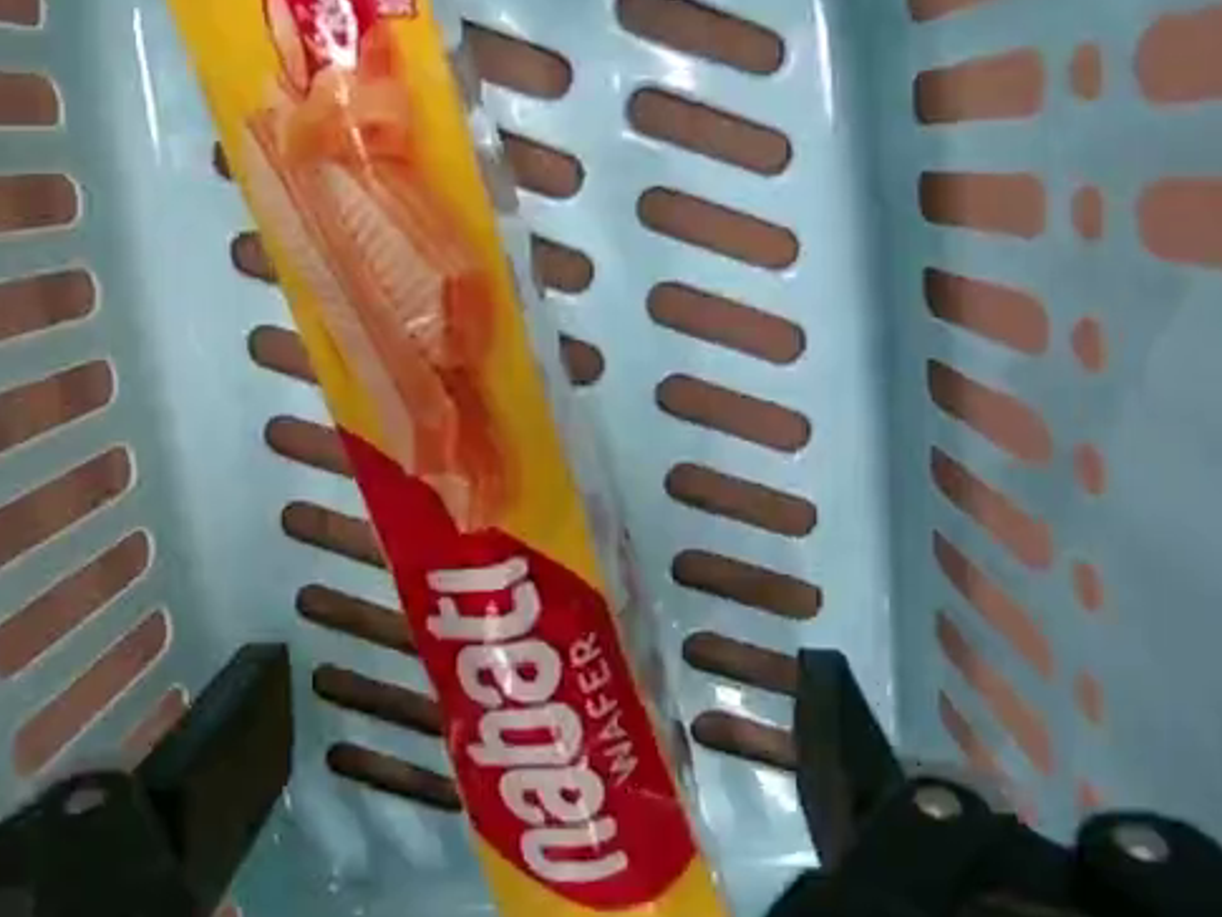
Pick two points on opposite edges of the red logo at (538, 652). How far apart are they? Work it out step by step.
Physical size ≈ 2.8 cm
Endpoints: (436, 691), (613, 625)
Apparent size = √((613 − 436)² + (691 − 625)²) = 189 px
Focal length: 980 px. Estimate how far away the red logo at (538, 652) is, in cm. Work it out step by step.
Depth = focal length × physical size / apparent size = 980 × 2.8 / 189 = 14.5 cm
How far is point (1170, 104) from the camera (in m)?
0.119
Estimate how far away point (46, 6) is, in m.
0.194
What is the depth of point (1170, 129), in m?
0.119
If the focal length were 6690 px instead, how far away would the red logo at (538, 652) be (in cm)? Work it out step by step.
Depth = focal length × physical size / apparent size = 6690 × 2.8 / 189 = 99.1 cm
